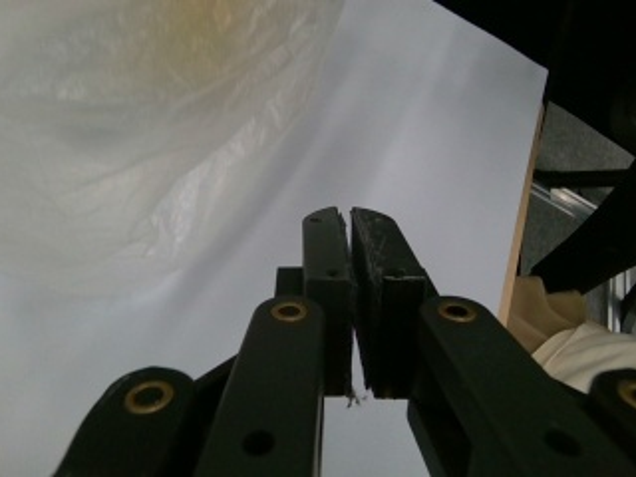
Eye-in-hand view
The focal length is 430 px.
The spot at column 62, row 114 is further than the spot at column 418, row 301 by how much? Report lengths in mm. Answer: About 165mm.
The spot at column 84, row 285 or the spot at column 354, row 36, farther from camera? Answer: The spot at column 354, row 36, by depth.
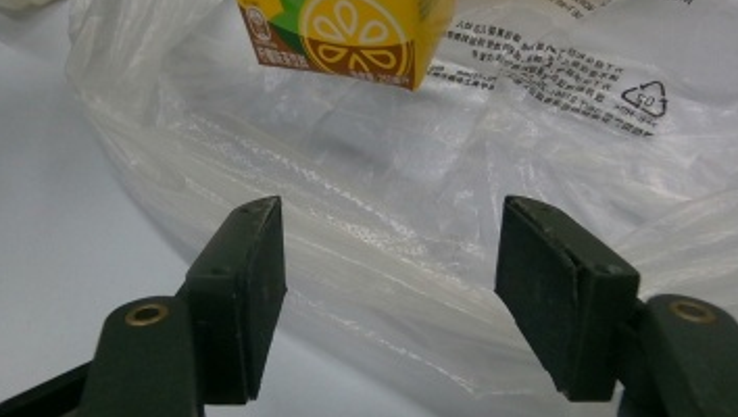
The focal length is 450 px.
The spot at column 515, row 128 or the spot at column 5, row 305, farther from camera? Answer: The spot at column 5, row 305, by depth.
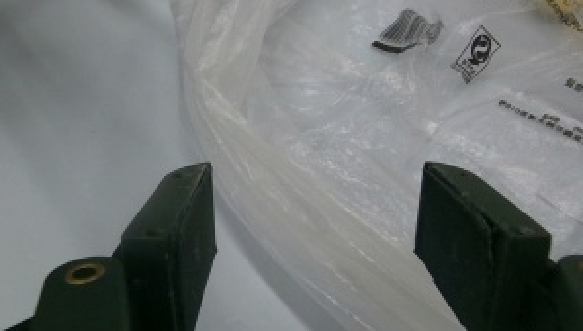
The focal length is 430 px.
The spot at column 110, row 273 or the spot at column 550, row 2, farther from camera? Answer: The spot at column 550, row 2, by depth.
